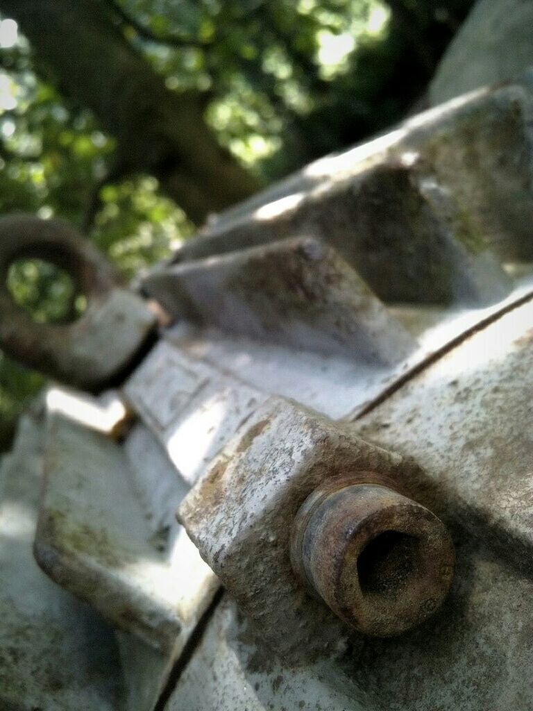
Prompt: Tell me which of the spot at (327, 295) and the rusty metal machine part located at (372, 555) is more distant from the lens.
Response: the spot at (327, 295)

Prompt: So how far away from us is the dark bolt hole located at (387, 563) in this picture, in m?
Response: approx. 0.117 metres

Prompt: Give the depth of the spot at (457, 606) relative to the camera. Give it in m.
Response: approx. 0.119 metres

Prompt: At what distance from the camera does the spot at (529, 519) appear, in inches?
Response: approx. 4.4 inches

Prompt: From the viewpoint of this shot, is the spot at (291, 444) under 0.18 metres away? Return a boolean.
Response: true

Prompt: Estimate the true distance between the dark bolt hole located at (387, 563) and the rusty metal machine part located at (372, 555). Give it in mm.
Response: approx. 3 millimetres

